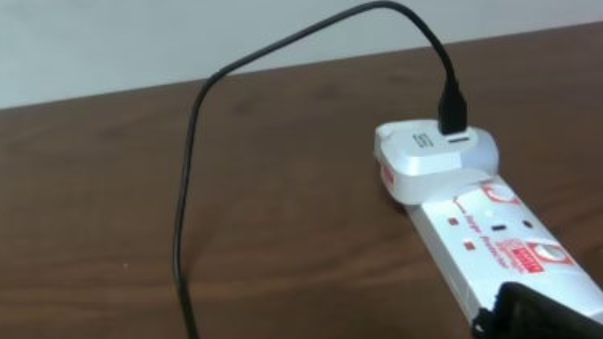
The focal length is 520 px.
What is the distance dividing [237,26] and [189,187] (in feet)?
0.767

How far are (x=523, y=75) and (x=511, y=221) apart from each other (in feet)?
0.863

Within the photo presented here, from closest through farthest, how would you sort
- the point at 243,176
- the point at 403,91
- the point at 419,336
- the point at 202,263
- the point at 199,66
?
the point at 419,336, the point at 202,263, the point at 243,176, the point at 403,91, the point at 199,66

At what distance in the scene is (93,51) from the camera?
1.840 feet

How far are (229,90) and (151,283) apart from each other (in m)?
0.288

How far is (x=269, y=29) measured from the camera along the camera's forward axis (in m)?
0.584

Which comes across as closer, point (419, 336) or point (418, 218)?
point (419, 336)

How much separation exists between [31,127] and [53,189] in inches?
5.66

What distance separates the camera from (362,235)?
14.36 inches

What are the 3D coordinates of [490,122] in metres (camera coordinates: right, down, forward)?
(0.158, -0.041, 0.475)

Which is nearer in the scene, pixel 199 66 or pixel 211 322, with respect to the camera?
pixel 211 322

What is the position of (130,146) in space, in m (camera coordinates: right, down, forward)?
(-0.167, -0.022, 0.487)

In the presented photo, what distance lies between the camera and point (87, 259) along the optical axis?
0.358 m

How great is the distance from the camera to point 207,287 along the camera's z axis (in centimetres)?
33.1

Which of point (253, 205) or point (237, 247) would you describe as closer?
point (237, 247)

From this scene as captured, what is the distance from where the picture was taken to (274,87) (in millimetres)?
570

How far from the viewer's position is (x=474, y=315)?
0.968 ft

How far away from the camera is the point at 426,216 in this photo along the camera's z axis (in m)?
0.345

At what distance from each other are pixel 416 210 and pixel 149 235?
7.44 inches

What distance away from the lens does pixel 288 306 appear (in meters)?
0.316

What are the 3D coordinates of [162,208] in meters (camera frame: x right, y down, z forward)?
(-0.111, 0.031, 0.401)

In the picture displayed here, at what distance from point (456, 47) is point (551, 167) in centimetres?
24.5

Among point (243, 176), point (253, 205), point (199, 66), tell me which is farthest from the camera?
point (199, 66)
